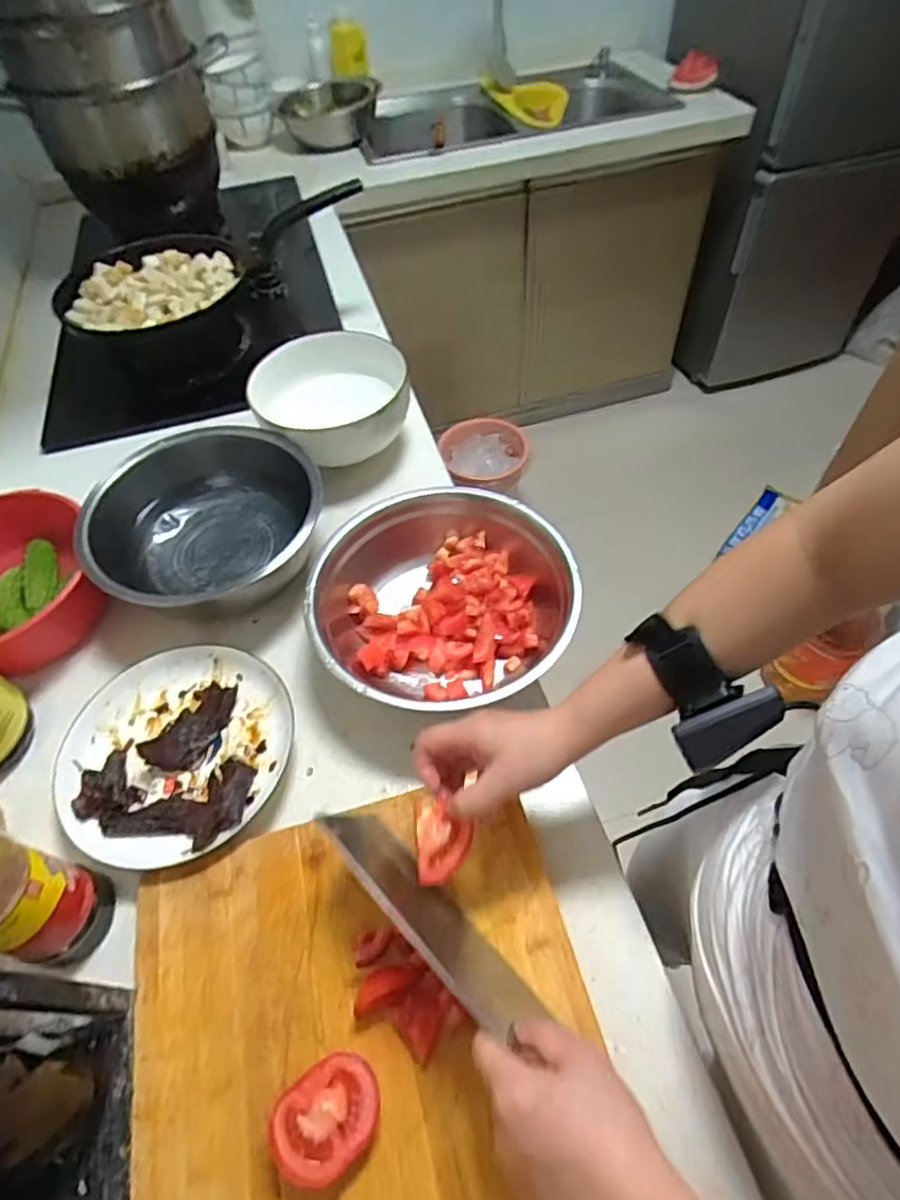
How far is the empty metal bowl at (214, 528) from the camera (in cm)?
67.4
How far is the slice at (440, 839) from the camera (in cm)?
44.0
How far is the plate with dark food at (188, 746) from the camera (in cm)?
55.4
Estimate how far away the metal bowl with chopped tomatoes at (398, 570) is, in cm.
60.8
